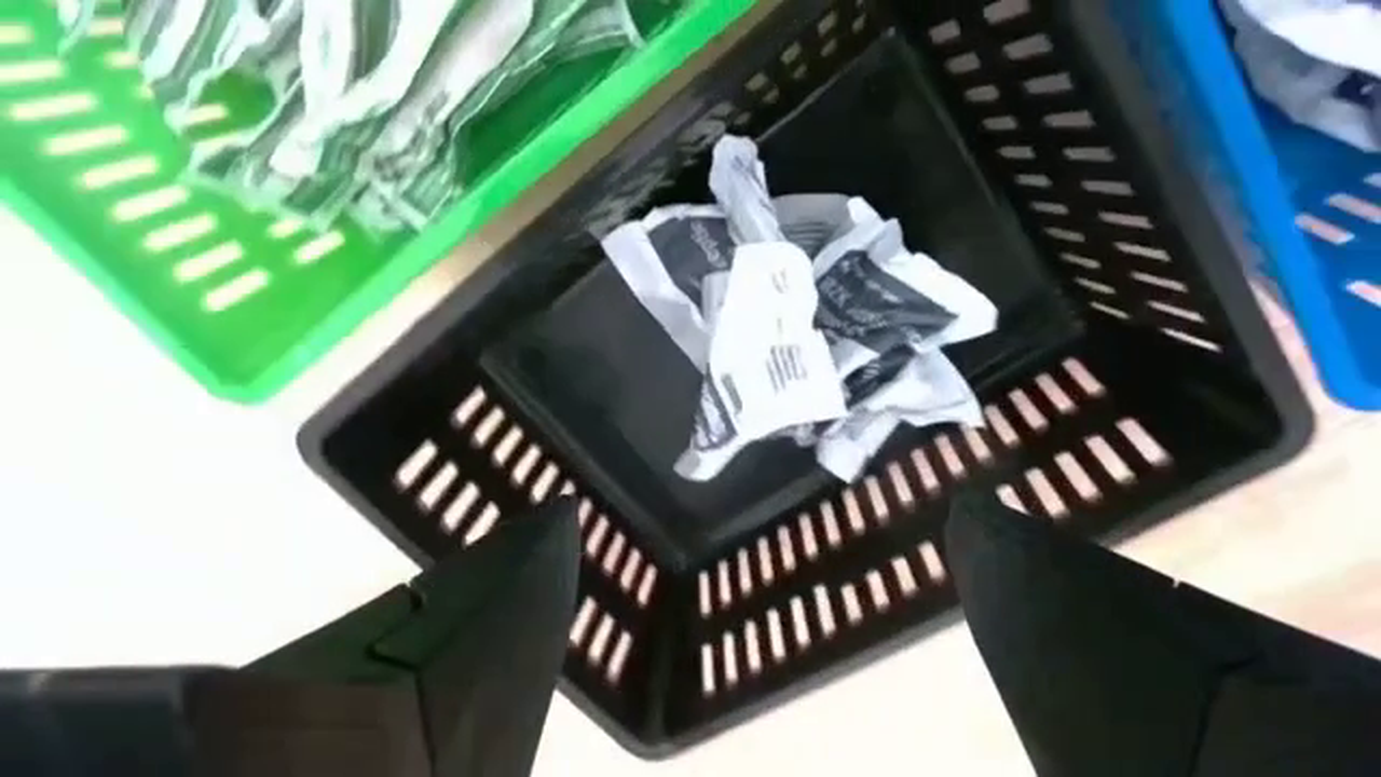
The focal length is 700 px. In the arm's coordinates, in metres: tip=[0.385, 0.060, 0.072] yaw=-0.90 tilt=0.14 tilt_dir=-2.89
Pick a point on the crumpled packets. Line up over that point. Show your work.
Crumpled packets: at (797, 335)
Where the gripper would land: (757, 422)
Offset right in the picture ≈ 0.007 m
Offset up in the picture ≈ 0.015 m
Picture right, in the arm's axes = (cos(yaw), sin(yaw)) = (cos(-0.90), sin(-0.90)) = (0.622, -0.783)
Picture up, in the arm's axes = (-sin(yaw), cos(yaw)) = (0.783, 0.622)
Move = offset right · picture right + offset up · picture up = 0.007 · (0.622, -0.783) + 0.015 · (0.783, 0.622) = (0.016, 0.004) m
New position = tip + move = (0.385, 0.060) + (0.016, 0.004) = (0.401, 0.064) m
Distance to move = √(0.016² + 0.004²) = 0.016 m
Lined up already (within 0.02 m)? 0.016 < 0.02, so yes
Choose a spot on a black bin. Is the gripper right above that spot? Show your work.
Black bin: at (1123, 344)
Where the gripper would land: (757, 422)
Offset right in the picture ≈ 0.079 m
Offset up in the picture ≈ 0.008 m
Picture right, in the arm's axes = (cos(yaw), sin(yaw)) = (cos(-0.90), sin(-0.90)) = (0.622, -0.783)
Picture up, in the arm's axes = (-sin(yaw), cos(yaw)) = (0.783, 0.622)
Move = offset right · picture right + offset up · picture up = 0.079 · (0.622, -0.783) + 0.008 · (0.783, 0.622) = (0.055, -0.057) m
New position = tip + move = (0.385, 0.060) + (0.055, -0.057) = (0.440, 0.003) m
Distance to move = √(0.055² + (-0.057)²) = 0.079 m
Lined up (within 0.02 m)? 0.079 ≥ 0.02, so no
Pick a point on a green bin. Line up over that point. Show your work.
Green bin: at (195, 281)
Where the gripper would land: (757, 422)
Offset right in the picture ≈ -0.108 m
Offset up in the picture ≈ 0.027 m
Picture right, in the arm's axes = (cos(yaw), sin(yaw)) = (cos(-0.90), sin(-0.90)) = (0.622, -0.783)
Picture up, in the arm's axes = (-sin(yaw), cos(yaw)) = (0.783, 0.622)
Move = offset right · picture right + offset up · picture up = -0.108 · (0.622, -0.783) + 0.027 · (0.783, 0.622) = (-0.046, 0.101) m
New position = tip + move = (0.385, 0.060) + (-0.046, 0.101) = (0.339, 0.161) m
Distance to move = √((-0.046)² + 0.101²) = 0.111 m
Lined up already (within 0.02 m)? 0.111 ≥ 0.02, so no
